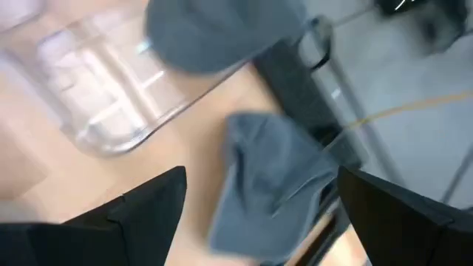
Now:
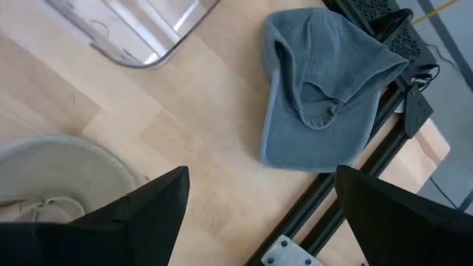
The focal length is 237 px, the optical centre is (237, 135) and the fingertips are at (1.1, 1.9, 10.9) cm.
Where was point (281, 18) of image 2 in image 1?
[242, 118]
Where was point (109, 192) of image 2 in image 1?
out of view
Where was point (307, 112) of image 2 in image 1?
[255, 203]
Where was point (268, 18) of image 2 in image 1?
[231, 119]
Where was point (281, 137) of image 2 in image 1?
[229, 225]
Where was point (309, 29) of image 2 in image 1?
[264, 131]
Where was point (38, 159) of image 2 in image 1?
out of view
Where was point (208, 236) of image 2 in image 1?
out of view
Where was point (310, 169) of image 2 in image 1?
[253, 257]
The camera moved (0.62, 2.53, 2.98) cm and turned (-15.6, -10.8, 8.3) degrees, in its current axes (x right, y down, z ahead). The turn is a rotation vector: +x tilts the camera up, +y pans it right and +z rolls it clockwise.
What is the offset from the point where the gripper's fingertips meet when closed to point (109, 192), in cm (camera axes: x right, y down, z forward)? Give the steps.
Match in image 1: out of view, so can't triangulate
Estimated depth: about 27.4 cm
Right of the camera: about -15.0 cm
Down from the camera: about 6.7 cm
From the fingertips = (right, down, depth) - fingertips = (-15.0, 6.7, 27.4) - (1.1, 1.9, 10.9) = (-16.1, 4.8, 16.5) cm
Would closing now pinch that exact spot? no
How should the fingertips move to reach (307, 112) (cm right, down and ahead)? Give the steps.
Match in image 1: (255, 203)
Lens distortion: small
Without the rotation = (255, 203) rotated by (15.6, 10.8, -8.3) degrees = (305, 131)
Parallax in y = 131 - 112 = 19 px
Pixels from centre = 131 - 135 = -4 px
Depth = (focal length * move down - pixels from centre * move ahead) / parallax = (237 * 2.53 - (-4) * 2.98) / 19 = (599.61 - (-11.92)) / 19 = 611.53 / 19 = 32.2 cm
Right of the camera = (x - centre x) * depth / focal length = (307 - 237) * 32.2 / 237 = 9.5 cm
Down from the camera = (y - centre y) * depth / focal length = (112 - 135) * 32.2 / 237 = -3.1 cm
From the fingertips = (right, down, depth) - fingertips = (9.5, -3.1, 32.2) - (1.1, 1.9, 10.9) = (8.4, -5.0, 21.3) cm
Would closing now pinch that exact spot? no
